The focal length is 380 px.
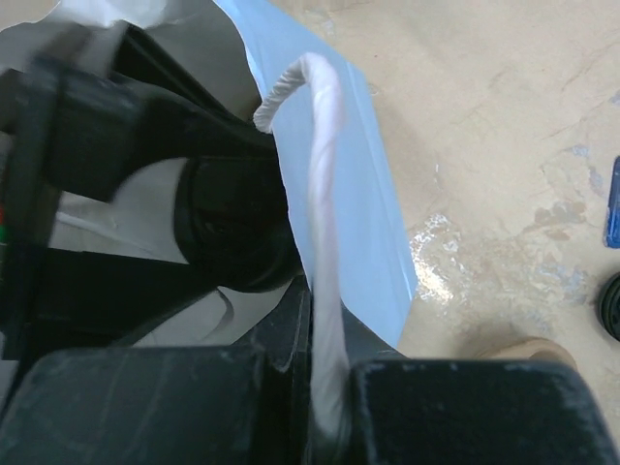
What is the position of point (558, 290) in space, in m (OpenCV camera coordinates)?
(0.270, 0.058, 0.423)

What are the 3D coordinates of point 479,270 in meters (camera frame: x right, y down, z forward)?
(0.180, 0.036, 0.424)

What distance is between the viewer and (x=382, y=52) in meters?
0.419

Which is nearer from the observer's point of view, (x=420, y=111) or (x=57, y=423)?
(x=57, y=423)

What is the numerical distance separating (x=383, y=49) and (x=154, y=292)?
0.368 metres

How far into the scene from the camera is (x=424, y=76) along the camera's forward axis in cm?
41.9

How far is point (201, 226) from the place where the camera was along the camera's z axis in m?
0.208

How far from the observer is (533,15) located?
417 millimetres

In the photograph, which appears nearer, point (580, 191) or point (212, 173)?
point (212, 173)

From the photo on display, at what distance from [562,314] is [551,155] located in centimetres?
17.8

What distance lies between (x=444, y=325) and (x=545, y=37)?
340 millimetres

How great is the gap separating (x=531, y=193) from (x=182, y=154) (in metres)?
0.413

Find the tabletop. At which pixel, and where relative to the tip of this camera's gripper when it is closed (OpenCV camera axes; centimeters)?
(484, 145), offset (18.7, -12.1, 27.1)

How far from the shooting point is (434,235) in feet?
1.388

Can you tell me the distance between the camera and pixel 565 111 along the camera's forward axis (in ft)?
1.374

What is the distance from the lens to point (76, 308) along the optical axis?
0.487 feet

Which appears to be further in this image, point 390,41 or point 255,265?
point 390,41

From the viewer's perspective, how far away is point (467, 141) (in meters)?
0.420
